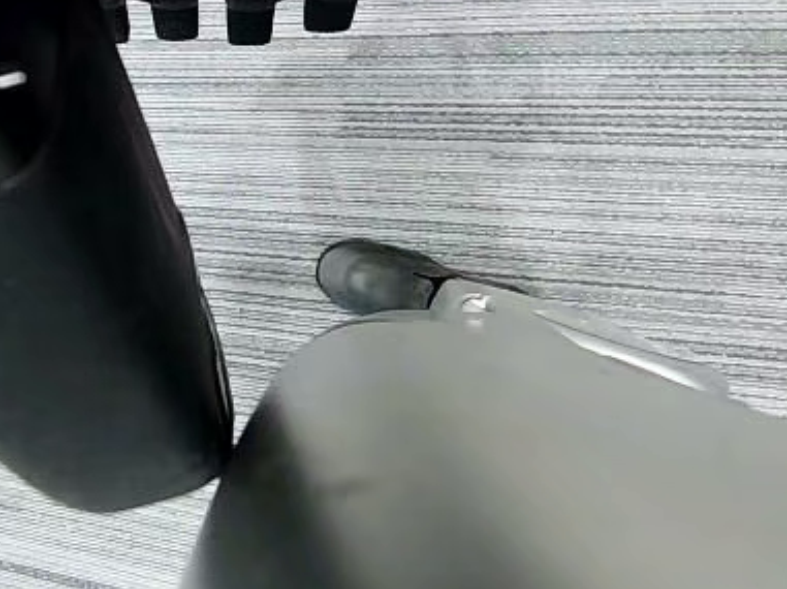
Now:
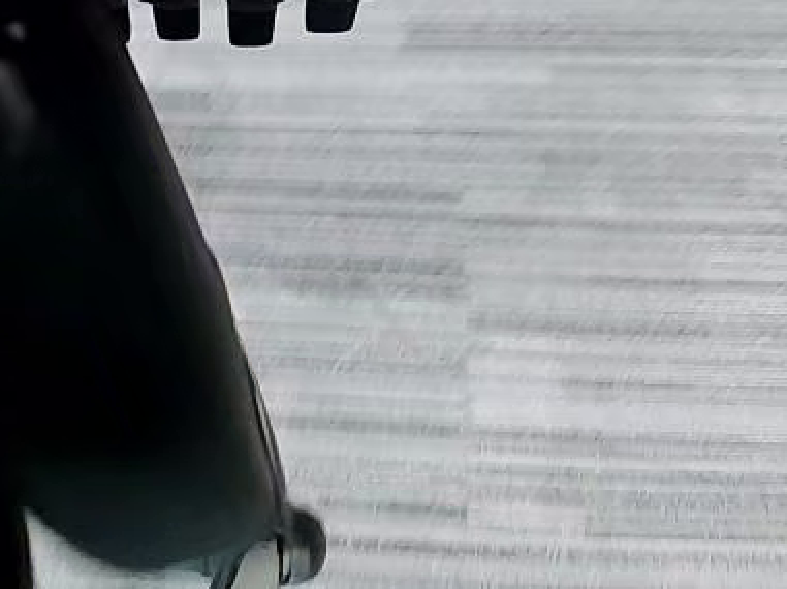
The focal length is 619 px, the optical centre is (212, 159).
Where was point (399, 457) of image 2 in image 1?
hidden
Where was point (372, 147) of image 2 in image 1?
[272, 233]
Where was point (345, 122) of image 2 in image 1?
[248, 208]
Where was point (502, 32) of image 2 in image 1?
[406, 119]
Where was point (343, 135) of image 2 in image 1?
[245, 220]
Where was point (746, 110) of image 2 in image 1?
[682, 211]
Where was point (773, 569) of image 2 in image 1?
out of view
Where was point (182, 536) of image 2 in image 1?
on the gripper
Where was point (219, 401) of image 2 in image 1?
on the gripper
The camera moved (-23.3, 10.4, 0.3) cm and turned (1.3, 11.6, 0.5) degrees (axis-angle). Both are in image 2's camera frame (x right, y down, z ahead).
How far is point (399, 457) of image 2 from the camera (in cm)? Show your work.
Match in image 1: hidden, so can't triangulate
Depth ≈ 61.9 cm
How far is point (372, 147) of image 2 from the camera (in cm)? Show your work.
Match in image 1: (272, 233)
Lens distortion: small
Corrected for the turn = (272, 233) rotated by (-1.3, -11.6, -0.5) degrees = (147, 247)
Shift in x = 147 - 372 = -225 px
Pixels from centre = 147 - 212 = -65 px
Depth = (focal length * move right - pixels from centre * move ahead) / shift = (619 * (-23.3) - (-65) * 0.3) / (-225) = (-14422.7 - (-19.5)) / (-225) = -14403.2 / (-225) = 64.0 cm
